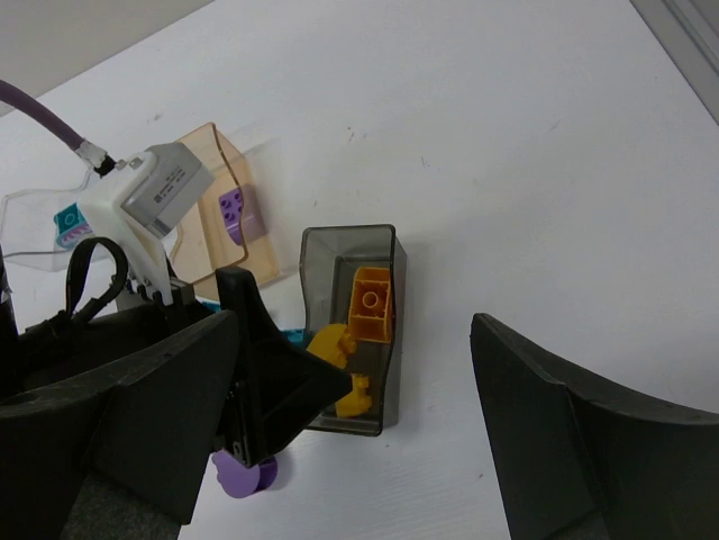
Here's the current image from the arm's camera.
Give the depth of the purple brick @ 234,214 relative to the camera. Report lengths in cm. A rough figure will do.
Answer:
The camera is 45 centimeters from the purple brick @ 234,214.
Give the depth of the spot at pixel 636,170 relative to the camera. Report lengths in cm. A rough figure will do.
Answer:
The camera is 37 centimeters from the spot at pixel 636,170.
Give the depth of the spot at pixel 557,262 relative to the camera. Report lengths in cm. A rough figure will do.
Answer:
The camera is 37 centimeters from the spot at pixel 557,262.
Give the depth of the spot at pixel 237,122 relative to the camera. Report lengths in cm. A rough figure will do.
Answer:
The camera is 51 centimeters from the spot at pixel 237,122.
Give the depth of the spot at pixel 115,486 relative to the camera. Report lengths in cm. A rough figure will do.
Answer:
The camera is 8 centimeters from the spot at pixel 115,486.
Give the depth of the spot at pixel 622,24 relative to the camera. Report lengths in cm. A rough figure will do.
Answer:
The camera is 41 centimeters from the spot at pixel 622,24.
